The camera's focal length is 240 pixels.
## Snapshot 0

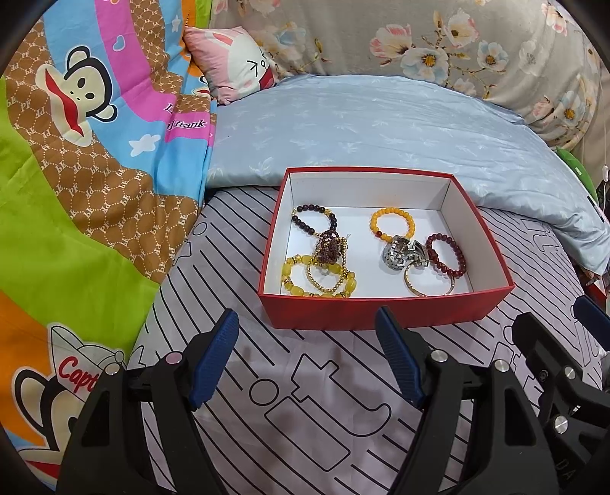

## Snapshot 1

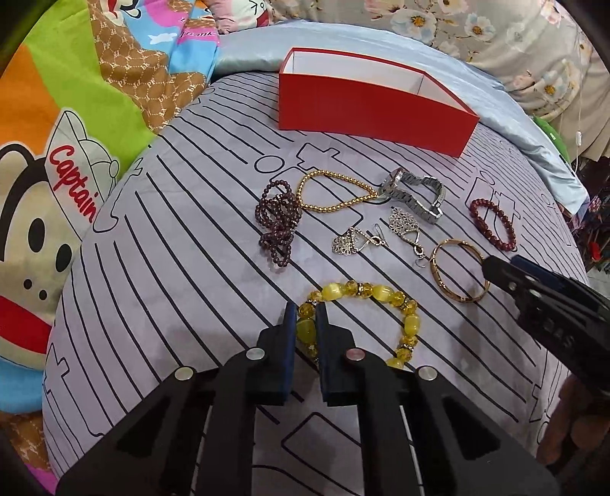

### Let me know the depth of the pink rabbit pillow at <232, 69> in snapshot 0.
about 59.7cm

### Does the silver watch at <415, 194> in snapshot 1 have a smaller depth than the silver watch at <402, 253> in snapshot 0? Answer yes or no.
yes

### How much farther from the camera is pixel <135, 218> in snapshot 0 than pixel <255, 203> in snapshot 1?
11.9cm

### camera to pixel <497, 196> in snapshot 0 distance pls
about 28.4cm

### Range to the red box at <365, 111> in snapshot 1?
about 20.3cm

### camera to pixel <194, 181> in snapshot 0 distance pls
about 33.8cm

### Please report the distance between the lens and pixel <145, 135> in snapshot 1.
about 23.9cm

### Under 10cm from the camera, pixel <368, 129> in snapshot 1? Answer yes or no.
no

